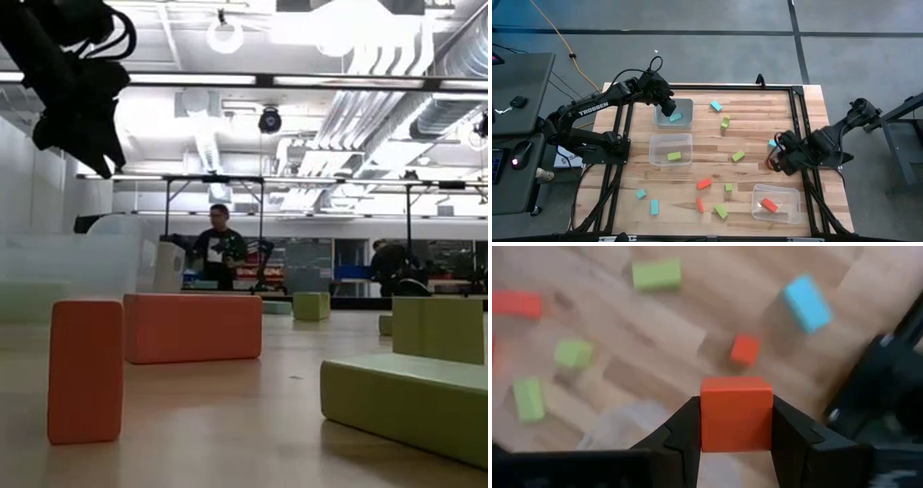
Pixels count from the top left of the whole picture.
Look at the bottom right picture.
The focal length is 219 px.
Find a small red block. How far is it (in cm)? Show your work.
Location: (745, 350)
Opposite edges: (741, 363), (749, 335)
Size in the image = √((749 − 741)² + (363 − 335)²) = 29 px
Physical size ≈ 3.6 cm
Depth = focal length × physical size / size in the image = 219 × 3.6 / 29 = 27.2 cm
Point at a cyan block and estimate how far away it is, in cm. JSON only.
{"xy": [806, 303], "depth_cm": 25.2}
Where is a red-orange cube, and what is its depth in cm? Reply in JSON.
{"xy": [735, 410], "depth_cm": 9.1}
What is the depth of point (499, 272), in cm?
31.5
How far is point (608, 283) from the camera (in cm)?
30.2
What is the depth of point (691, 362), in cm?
30.2
